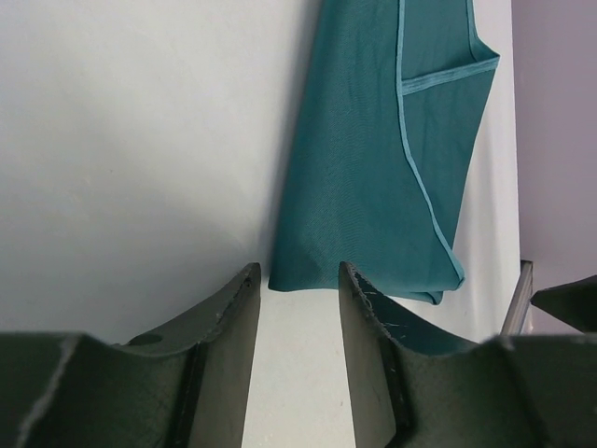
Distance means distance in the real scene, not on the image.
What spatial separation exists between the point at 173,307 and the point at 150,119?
6.2 centimetres

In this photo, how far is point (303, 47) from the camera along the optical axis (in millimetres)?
163

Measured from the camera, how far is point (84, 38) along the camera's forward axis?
3.80 inches

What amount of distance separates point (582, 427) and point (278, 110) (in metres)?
0.145

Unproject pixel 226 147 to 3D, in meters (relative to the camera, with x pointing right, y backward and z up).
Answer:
(-0.028, -0.135, 0.029)

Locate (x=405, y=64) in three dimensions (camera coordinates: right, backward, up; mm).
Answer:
(67, -234, 105)

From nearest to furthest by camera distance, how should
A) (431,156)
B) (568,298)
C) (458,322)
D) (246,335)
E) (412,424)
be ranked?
(412,424)
(246,335)
(431,156)
(568,298)
(458,322)

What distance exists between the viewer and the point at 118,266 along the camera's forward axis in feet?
0.355

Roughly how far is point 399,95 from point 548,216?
554 millimetres

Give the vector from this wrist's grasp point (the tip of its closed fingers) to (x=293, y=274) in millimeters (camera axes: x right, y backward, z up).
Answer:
(-2, -9, -3)

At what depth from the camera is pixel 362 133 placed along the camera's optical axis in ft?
0.626

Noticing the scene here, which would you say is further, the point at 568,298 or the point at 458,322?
the point at 458,322

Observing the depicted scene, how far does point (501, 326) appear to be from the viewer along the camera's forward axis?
55.6cm

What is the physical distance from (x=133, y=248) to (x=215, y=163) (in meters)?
0.041

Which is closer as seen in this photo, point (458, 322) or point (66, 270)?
point (66, 270)

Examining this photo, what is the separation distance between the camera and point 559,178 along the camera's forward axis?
0.587 meters

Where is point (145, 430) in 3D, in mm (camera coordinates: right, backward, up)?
(-21, -49, -28)

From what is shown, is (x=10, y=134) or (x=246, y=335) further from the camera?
(x=246, y=335)

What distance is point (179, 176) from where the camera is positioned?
0.398 feet

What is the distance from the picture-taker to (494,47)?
0.391 m

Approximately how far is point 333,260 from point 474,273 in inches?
11.39

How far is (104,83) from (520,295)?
72.0 centimetres

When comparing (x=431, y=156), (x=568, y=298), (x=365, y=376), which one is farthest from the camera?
(x=568, y=298)

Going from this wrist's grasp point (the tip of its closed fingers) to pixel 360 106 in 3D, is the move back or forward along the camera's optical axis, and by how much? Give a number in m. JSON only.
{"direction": "forward", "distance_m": 0.038}

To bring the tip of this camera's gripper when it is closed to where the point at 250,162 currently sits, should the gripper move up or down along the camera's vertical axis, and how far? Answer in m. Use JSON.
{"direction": "up", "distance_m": 0.043}

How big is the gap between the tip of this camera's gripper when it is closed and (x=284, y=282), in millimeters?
11

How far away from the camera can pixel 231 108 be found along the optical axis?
0.445ft
